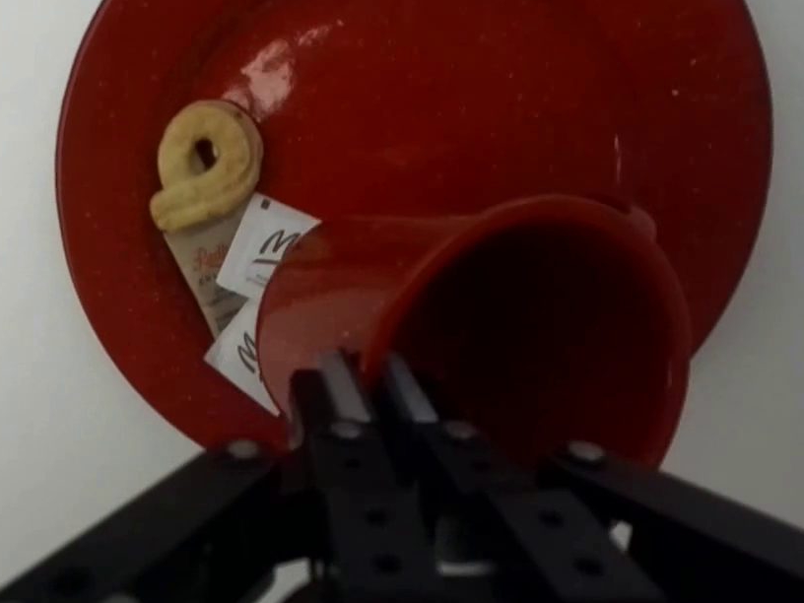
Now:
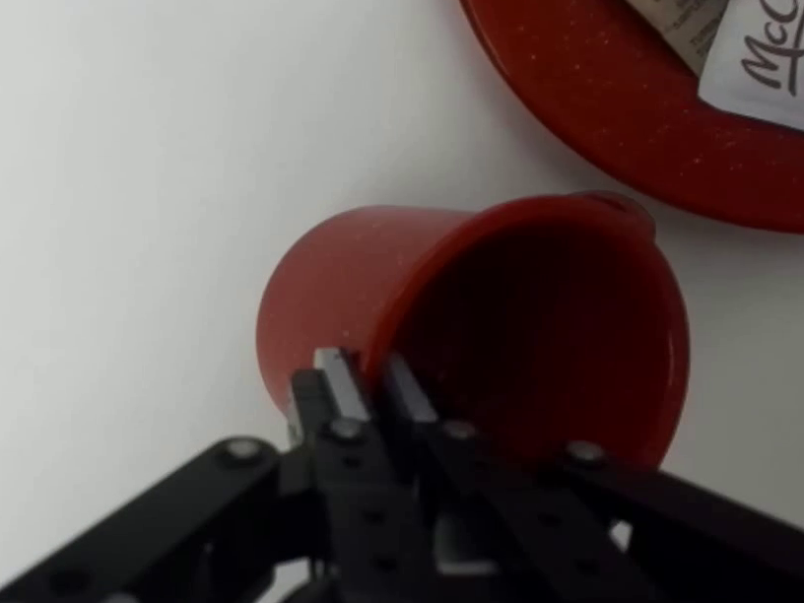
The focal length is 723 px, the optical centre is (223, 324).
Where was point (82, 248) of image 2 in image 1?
out of view
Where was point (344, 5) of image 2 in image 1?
[14, 187]
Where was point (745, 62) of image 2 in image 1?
[236, 352]
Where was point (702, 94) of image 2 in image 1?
[207, 360]
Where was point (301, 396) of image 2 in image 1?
on the gripper
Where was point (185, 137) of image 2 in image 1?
out of view
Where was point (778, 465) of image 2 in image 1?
hidden
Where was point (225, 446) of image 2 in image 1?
on the gripper
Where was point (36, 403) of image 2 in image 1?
out of view
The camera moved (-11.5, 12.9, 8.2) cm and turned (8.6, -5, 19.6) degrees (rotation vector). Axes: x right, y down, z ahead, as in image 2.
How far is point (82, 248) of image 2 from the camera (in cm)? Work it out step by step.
Match in image 1: out of view, so can't triangulate
Estimated depth ~ 28.8 cm
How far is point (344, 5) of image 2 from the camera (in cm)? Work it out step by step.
Match in image 1: (14, 187)
Lens distortion: small
Corrected for the turn = (14, 187) rotated by (-8.6, 5, -19.6) degrees = (67, 362)
Disparity in y = 362 - 5 = 357 px
Pixels from centre = 362 - 324 = 38 px
Depth = (focal length * move down - pixels from centre * move ahead) / disparity = (723 * 12.9 - 38 * 8.2) / 357 = (9326.7 - 311.6) / 357 = 9015.1 / 357 = 25.3 cm
